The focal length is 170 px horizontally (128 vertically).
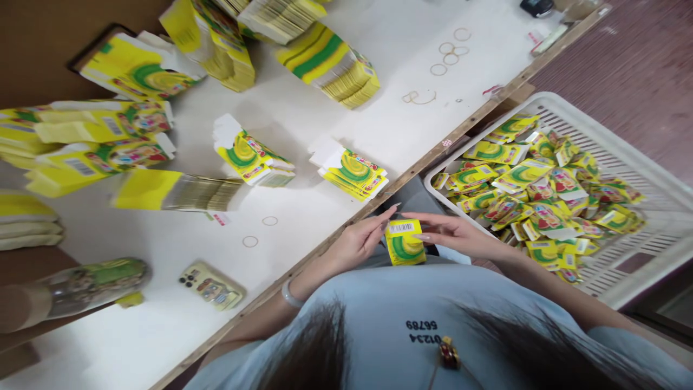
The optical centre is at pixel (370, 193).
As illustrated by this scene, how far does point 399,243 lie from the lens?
25.8cm

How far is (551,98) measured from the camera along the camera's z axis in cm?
39.1

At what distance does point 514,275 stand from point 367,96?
1.584 ft

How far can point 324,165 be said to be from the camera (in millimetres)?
356

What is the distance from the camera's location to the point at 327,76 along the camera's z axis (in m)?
0.315

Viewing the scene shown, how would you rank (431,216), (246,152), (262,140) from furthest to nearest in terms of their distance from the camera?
(262,140), (246,152), (431,216)

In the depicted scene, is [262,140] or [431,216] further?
[262,140]

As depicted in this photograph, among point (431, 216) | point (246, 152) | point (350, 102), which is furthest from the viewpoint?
point (350, 102)

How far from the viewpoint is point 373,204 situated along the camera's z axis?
348mm

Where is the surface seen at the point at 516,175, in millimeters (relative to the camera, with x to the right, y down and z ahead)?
(344, -55, 406)

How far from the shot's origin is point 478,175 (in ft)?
1.430

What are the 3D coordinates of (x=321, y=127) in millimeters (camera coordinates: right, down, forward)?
(-106, -190, 374)

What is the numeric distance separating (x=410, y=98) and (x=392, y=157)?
16.9 centimetres

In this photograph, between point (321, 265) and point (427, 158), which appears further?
point (427, 158)

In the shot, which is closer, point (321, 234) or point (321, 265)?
point (321, 265)

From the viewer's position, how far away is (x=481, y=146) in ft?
1.447

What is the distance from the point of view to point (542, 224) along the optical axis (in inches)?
16.75

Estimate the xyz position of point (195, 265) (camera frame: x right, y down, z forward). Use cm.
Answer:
(-40.5, 22.2, 40.0)

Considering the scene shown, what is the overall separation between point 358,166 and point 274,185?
0.176 m

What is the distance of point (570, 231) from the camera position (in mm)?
413

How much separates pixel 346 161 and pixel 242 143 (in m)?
0.194

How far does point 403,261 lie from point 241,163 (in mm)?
356

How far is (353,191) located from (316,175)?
0.103 meters
